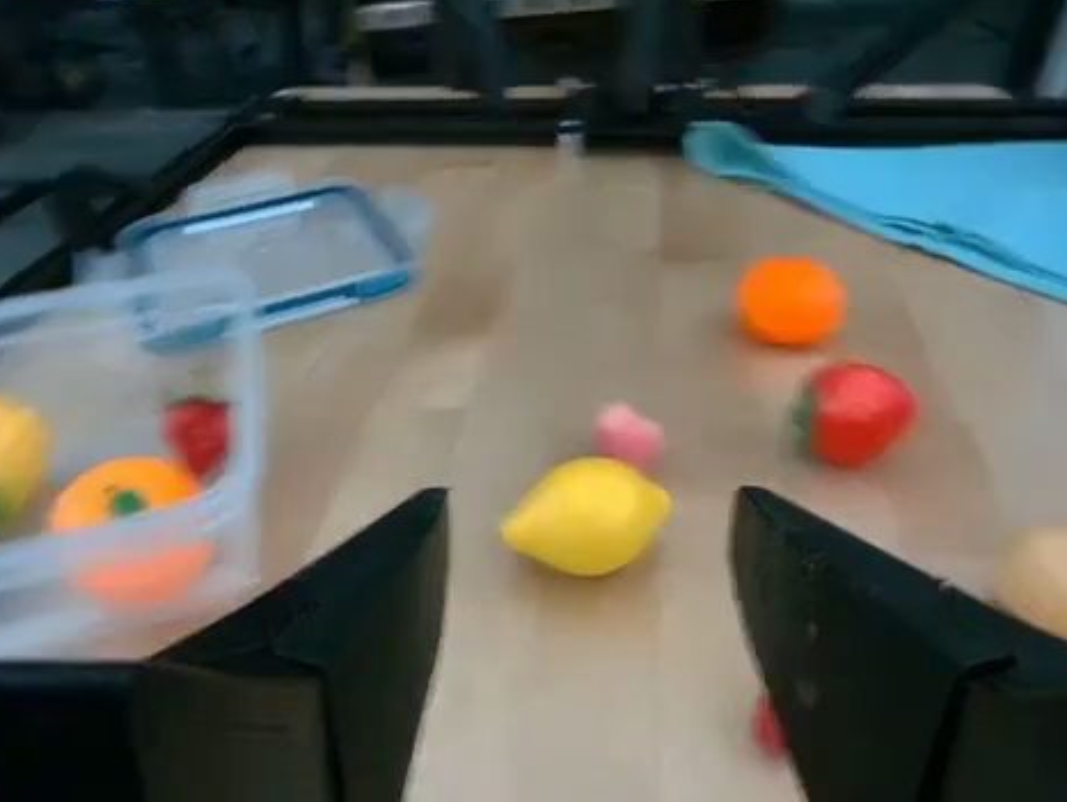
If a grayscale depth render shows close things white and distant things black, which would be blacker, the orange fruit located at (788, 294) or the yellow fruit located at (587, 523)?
the orange fruit

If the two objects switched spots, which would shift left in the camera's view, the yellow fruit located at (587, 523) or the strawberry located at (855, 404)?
the strawberry

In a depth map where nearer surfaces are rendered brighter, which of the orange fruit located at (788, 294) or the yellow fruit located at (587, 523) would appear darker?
the orange fruit

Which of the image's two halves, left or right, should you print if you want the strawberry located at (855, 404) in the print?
right

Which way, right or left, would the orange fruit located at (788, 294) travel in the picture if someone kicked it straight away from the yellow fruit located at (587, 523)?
right

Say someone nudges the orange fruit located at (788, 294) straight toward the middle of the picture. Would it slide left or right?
left

